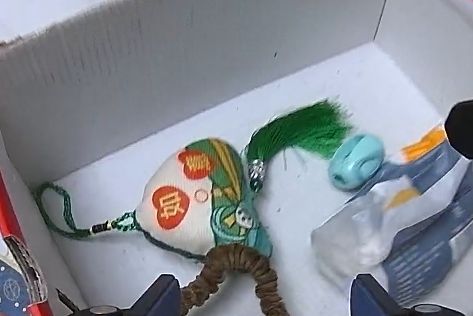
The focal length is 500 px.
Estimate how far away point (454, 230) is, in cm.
25.9
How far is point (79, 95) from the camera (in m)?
0.25
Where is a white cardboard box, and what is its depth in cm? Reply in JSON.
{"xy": [204, 44], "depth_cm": 28.0}
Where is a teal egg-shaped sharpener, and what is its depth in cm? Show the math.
Location: (355, 160)
Edges: (333, 184), (379, 138)
Apparent size = √((379 - 333)² + (184 - 138)²) = 65 px
Actual size ≈ 3.9 cm
Depth = focal length · actual size / apparent size = 500 · 3.9 / 65 = 30.0 cm
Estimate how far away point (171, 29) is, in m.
0.26
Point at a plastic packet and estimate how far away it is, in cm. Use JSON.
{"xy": [403, 228], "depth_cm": 22.6}
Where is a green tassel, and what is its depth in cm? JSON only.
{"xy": [199, 203], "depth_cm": 24.5}
